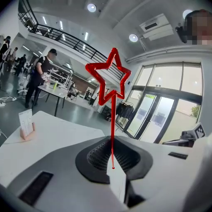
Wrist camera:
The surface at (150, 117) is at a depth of 7 ft.
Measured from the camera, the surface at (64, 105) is 9 ft away.
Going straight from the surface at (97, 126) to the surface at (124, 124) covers 5 ft.
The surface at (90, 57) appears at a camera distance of 11 ft.
